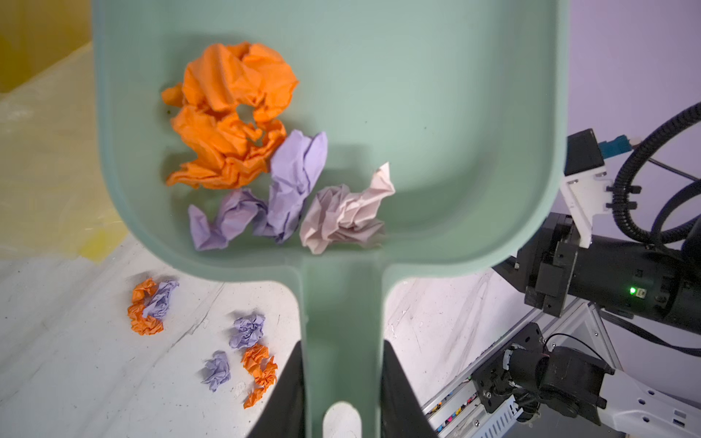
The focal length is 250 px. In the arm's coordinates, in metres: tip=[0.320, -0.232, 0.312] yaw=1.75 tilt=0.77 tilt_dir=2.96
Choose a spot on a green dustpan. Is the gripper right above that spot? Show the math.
Green dustpan: at (417, 95)
Where the gripper would land: (342, 358)
Offset right in the picture ≈ 0.021 m
Offset up in the picture ≈ 0.092 m
Picture right, in the arm's axes = (cos(yaw), sin(yaw)) = (cos(1.75), sin(1.75)) = (-0.178, 0.984)
Picture up, in the arm's axes = (-sin(yaw), cos(yaw)) = (-0.984, -0.178)
Move = offset right × picture right + offset up × picture up = 0.021 × (-0.178, 0.984) + 0.092 × (-0.984, -0.178) = (-0.094, 0.004) m
Target = tip + move = (0.320, -0.232) + (-0.094, 0.004) = (0.226, -0.228) m
Distance to move = √((-0.094)² + 0.004²) = 0.094 m
Lined up (within 0.02 m)? 0.094 ≥ 0.02, so no
